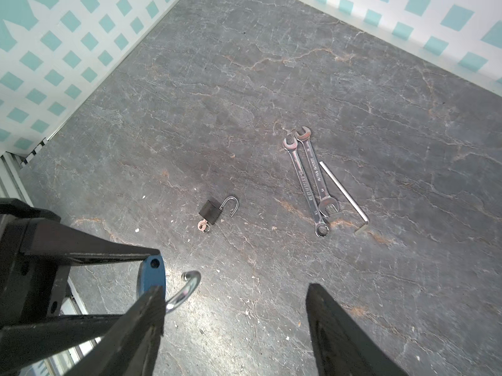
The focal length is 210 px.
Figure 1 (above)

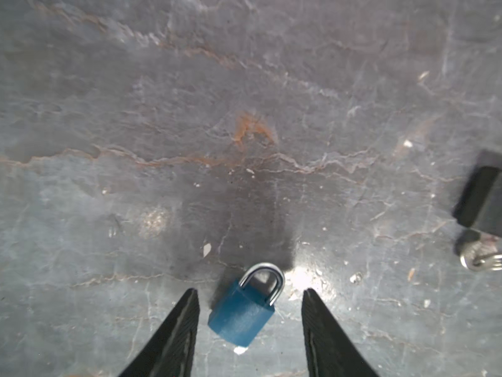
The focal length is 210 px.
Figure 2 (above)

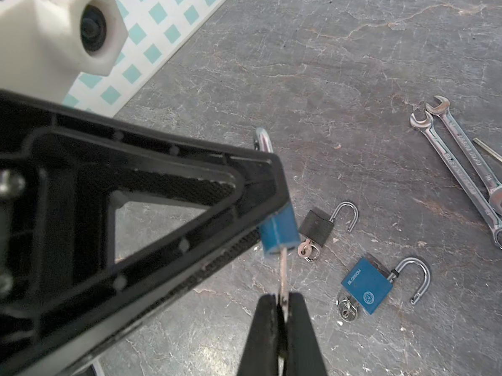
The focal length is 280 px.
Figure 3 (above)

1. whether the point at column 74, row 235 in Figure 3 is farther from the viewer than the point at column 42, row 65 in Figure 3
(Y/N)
N
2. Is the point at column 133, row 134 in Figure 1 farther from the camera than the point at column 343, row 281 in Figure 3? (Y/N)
Y
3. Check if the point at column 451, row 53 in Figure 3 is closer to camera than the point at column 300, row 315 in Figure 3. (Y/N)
N
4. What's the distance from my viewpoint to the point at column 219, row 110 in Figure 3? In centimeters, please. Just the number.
45.7
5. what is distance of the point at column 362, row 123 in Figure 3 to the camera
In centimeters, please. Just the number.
35.2
